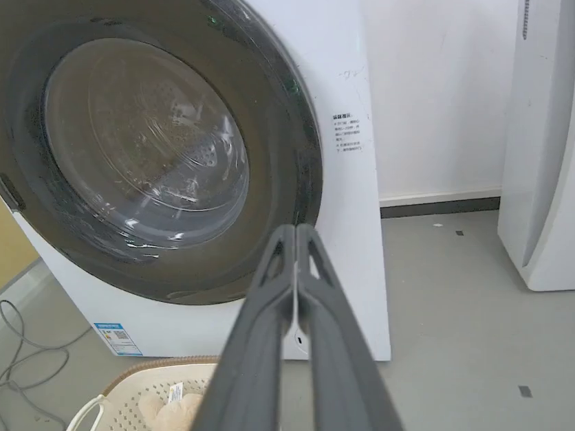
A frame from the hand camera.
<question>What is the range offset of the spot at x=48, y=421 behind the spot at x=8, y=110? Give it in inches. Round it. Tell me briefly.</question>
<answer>Close to 10in.</answer>
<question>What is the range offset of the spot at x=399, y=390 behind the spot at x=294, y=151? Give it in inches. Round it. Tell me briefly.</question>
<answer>Close to 9in.</answer>
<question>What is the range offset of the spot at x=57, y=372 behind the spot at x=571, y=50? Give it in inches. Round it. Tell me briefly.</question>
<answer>Close to 13in.</answer>
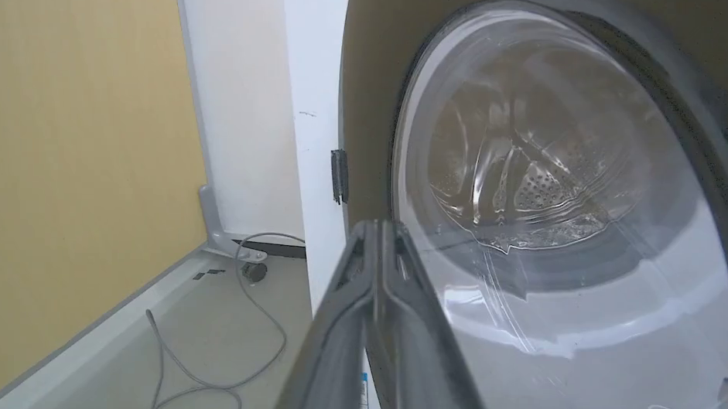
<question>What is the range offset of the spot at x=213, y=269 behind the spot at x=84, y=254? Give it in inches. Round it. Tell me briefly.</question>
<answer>Close to 15in.</answer>
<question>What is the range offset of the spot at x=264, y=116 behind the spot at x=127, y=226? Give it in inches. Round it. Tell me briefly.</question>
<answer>Close to 6in.</answer>
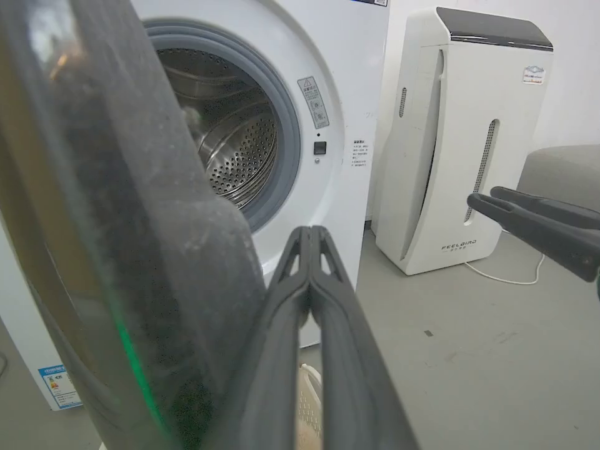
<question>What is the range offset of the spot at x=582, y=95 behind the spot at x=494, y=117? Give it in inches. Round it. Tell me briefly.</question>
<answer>Close to 16in.</answer>
